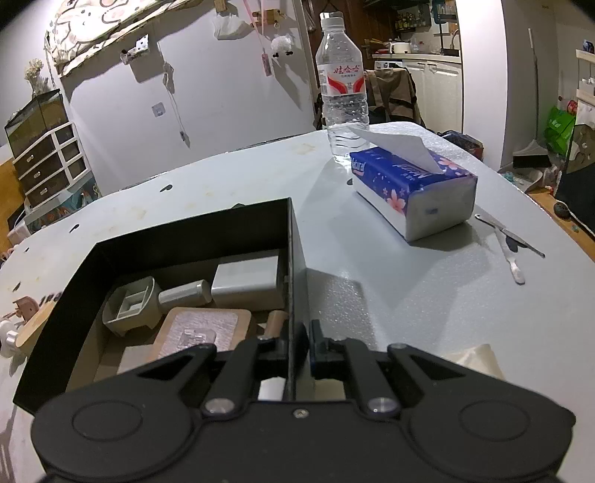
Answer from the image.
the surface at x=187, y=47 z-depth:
79.3 cm
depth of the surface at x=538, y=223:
22.2 cm
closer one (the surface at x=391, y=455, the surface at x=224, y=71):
the surface at x=391, y=455
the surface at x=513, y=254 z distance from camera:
19.8 cm
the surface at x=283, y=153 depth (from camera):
46.3 cm
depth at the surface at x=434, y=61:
145.4 cm
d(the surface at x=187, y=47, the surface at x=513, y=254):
121.6 cm
